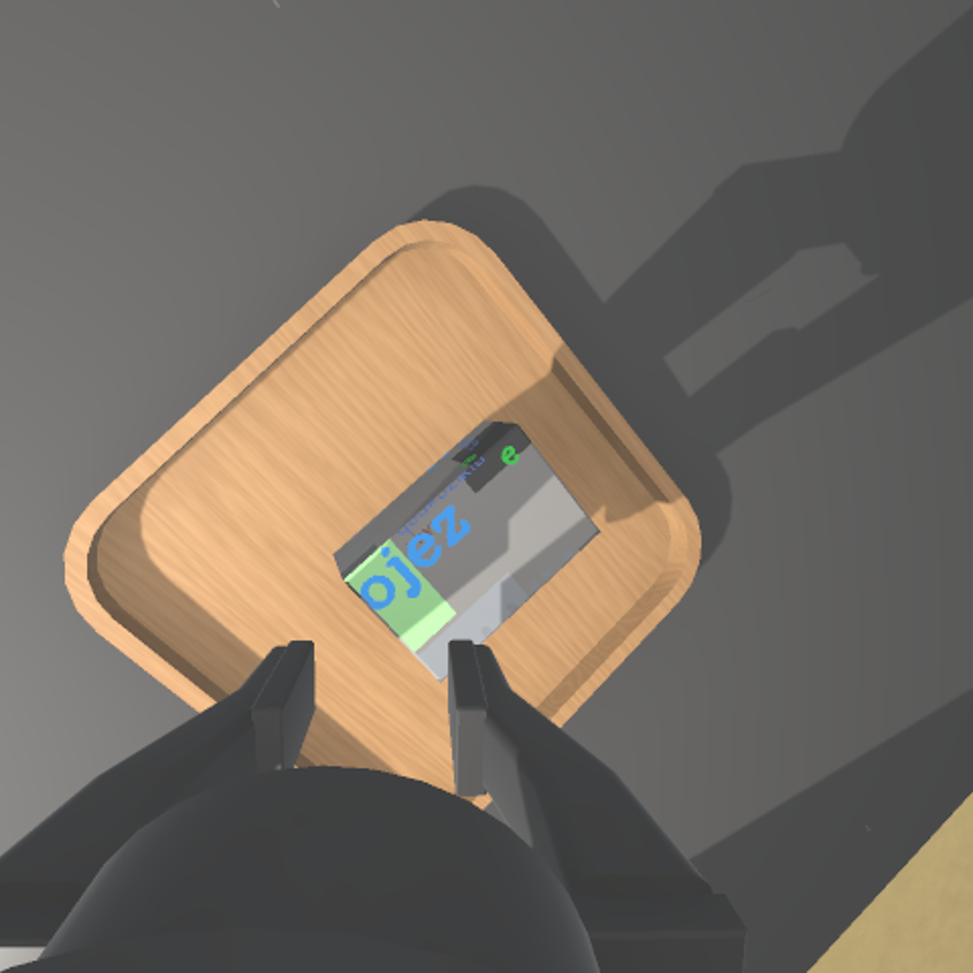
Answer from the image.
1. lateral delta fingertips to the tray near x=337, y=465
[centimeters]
1.4 centimeters to the left
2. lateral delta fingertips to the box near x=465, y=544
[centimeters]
2.1 centimeters to the right
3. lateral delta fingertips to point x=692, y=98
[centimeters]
9.6 centimeters to the right
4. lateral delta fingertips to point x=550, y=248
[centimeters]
5.0 centimeters to the right
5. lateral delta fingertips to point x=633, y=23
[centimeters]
7.4 centimeters to the right
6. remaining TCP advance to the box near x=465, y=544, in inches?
0.4 inches
